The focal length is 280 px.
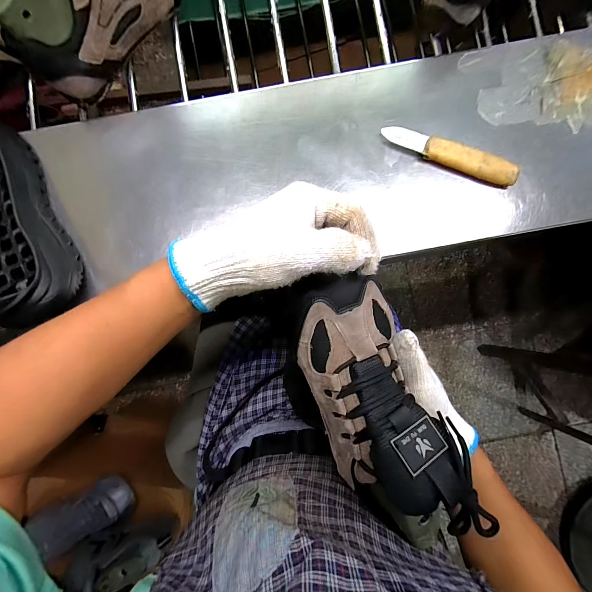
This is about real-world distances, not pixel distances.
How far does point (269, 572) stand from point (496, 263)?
46.48 inches

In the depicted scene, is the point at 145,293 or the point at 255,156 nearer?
the point at 145,293

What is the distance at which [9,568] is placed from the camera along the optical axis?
0.171 metres

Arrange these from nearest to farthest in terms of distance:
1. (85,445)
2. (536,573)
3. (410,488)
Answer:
(410,488) → (536,573) → (85,445)

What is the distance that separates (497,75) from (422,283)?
30.07 inches

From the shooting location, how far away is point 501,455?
3.292 feet

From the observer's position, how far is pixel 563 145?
0.339 metres

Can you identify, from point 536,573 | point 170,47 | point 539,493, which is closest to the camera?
point 536,573

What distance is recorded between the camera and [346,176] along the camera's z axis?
0.344m

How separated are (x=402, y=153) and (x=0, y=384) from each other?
425mm

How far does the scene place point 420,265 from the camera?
3.438 ft

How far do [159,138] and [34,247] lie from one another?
18.5 centimetres

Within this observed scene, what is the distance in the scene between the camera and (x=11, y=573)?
6.74 inches

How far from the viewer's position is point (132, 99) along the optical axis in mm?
393

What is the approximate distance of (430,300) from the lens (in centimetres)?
104.5

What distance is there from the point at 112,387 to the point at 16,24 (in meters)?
0.382

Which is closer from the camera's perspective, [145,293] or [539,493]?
[145,293]

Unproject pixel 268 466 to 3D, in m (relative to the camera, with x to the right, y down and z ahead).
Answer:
(-0.031, 0.195, 0.325)

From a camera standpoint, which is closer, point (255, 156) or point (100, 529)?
point (255, 156)

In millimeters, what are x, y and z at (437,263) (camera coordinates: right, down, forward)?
(522, -118, 1048)

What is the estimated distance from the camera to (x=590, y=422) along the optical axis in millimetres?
980

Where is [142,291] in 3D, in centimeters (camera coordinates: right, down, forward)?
(-10.9, -0.3, 20.2)

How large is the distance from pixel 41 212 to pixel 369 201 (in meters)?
0.378
